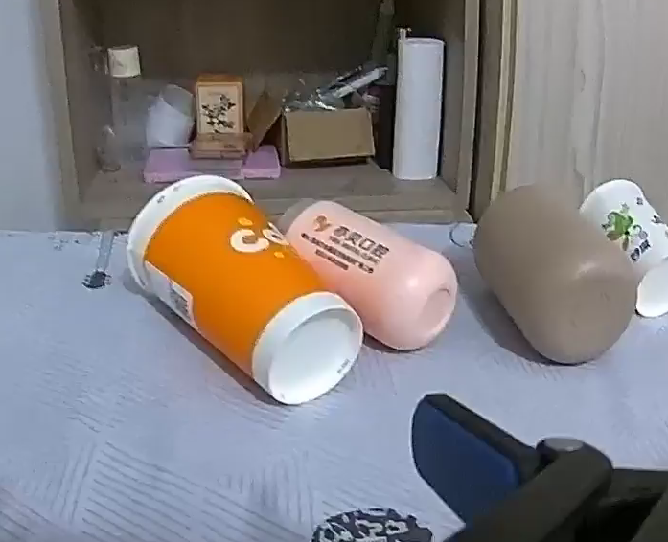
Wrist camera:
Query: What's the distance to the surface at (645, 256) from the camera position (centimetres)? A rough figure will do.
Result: 45 centimetres
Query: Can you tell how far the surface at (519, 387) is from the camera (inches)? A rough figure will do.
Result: 15 inches
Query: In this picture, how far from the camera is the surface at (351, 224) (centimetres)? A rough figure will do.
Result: 43 centimetres
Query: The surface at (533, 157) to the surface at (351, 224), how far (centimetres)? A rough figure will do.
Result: 45 centimetres
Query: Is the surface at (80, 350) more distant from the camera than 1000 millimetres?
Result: nope
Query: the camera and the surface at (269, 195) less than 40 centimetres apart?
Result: nope
